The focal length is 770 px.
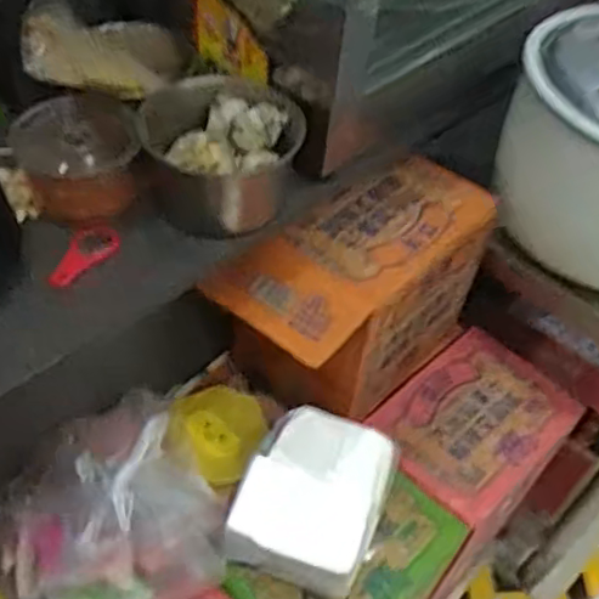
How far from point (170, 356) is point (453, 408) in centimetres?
39.0

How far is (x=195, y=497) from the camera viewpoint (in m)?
0.81

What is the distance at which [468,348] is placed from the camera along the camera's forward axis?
1.11 m

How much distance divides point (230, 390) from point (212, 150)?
33.8cm

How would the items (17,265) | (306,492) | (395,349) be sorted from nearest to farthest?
1. (17,265)
2. (306,492)
3. (395,349)

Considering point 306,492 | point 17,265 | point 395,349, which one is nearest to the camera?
point 17,265

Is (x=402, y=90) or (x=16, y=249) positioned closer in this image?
(x=16, y=249)

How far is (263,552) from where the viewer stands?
81.8 cm

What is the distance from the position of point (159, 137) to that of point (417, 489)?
1.706 ft

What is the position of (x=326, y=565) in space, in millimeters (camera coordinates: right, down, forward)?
(28, 281, 803)

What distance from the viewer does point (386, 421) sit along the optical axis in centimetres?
102.8

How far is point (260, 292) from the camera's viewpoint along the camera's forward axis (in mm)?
817

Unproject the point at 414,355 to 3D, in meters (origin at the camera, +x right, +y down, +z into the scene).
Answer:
(0.156, 0.076, 1.044)

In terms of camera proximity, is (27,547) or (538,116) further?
(538,116)

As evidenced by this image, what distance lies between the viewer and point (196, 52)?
87.0cm

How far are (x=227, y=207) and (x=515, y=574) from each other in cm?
106.3

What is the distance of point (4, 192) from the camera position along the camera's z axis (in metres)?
0.80

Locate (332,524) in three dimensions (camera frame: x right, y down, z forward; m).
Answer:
(0.037, 0.250, 0.848)

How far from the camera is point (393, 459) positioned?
924 millimetres

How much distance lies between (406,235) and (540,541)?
0.69 metres

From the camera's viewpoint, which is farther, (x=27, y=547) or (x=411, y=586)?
(x=411, y=586)

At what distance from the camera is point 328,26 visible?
2.543 feet

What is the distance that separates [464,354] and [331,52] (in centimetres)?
49.9
